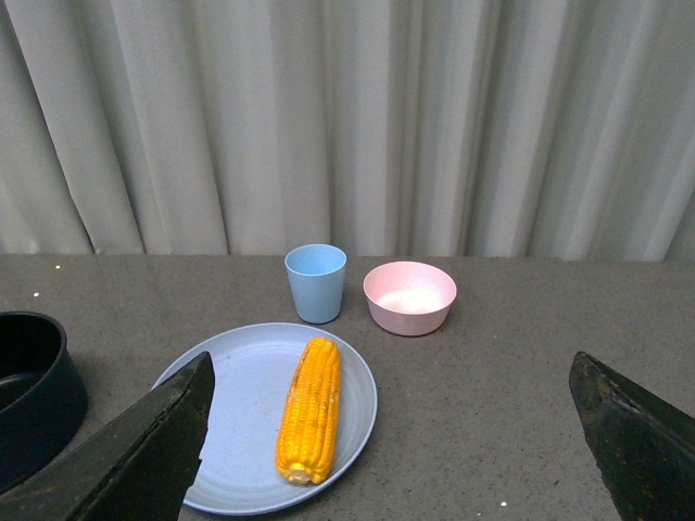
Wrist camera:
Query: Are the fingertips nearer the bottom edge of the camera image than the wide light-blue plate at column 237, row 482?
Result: no
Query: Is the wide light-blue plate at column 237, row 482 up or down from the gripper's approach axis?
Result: down
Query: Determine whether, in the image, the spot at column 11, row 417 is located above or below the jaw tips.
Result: below
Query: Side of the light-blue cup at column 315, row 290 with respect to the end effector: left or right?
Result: left
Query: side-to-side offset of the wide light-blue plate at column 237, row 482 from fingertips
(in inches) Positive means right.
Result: -4.1
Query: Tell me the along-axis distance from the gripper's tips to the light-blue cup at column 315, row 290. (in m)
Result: 0.365
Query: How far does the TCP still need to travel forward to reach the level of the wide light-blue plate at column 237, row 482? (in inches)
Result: 5.9
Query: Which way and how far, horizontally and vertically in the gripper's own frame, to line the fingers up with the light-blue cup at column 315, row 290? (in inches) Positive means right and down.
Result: [-1.9, 8.7]
